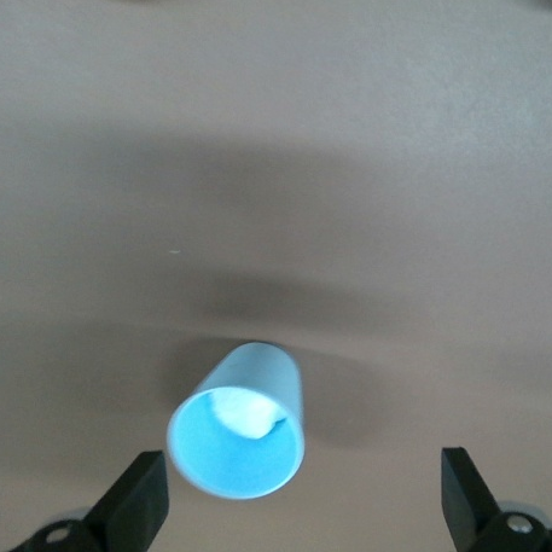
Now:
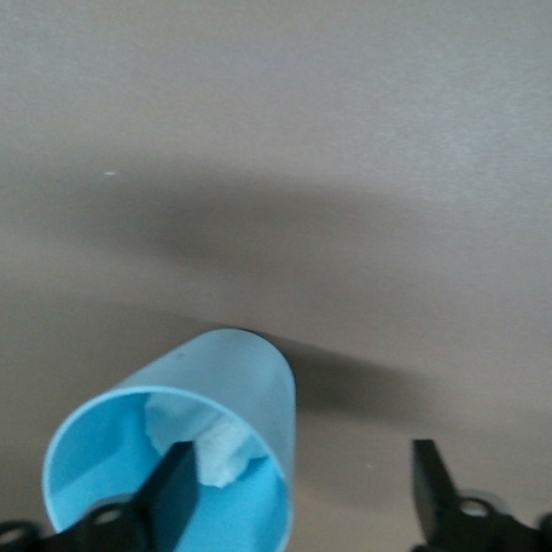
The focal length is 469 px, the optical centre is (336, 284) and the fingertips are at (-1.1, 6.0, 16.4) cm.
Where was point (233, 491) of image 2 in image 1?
[266, 440]
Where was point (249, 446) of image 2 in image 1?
[274, 414]
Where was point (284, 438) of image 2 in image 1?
[297, 408]
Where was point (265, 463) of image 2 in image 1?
[283, 423]
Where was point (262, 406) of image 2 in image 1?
[284, 392]
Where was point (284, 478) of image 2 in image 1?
[298, 429]
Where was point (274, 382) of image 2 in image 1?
[289, 376]
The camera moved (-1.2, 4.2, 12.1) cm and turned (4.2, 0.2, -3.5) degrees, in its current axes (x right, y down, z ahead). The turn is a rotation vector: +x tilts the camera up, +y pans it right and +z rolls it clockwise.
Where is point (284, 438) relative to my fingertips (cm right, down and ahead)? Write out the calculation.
Same point in image 1: (297, 408)
Lens distortion: small
Without the rotation = (297, 408) rotated by (-4.2, -0.2, 3.5) degrees = (286, 443)
Disparity in y = 443 - 438 = 5 px, too small to triangulate
Estimated depth ≈ 15.9 cm
Right of the camera = (x - centre x) × depth / focal length = (284 - 336) × 15.9 / 469 = -1.8 cm
Down from the camera = (y - centre y) × depth / focal length = (438 - 284) × 15.9 / 469 = 5.2 cm
Offset = (right, down, depth) - fingertips = (-1.8, 5.2, 15.9) - (-1.1, 6.0, 16.4) = (-0.7, -0.8, -0.5) cm
Is that point where the fingertips would close? yes
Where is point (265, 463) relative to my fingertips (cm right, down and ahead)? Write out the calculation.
Same point in image 1: (283, 423)
Lens distortion: small
Without the rotation = (283, 423) rotated by (-4.2, -0.2, 3.5) degrees = (270, 458)
Disparity in x = 270 - 265 = 5 px, too small to triangulate
Estimated depth ≈ 19.3 cm
Right of the camera = (x - centre x) × depth / focal length = (265 - 336) × 19.3 / 469 = -2.9 cm
Down from the camera = (y - centre y) × depth / focal length = (463 - 284) × 19.3 / 469 = 7.4 cm
Offset = (right, down, depth) - fingertips = (-2.9, 7.4, 19.3) - (-1.1, 6.0, 16.4) = (-1.8, 1.4, 2.9) cm
Is that point where the fingertips would close? no
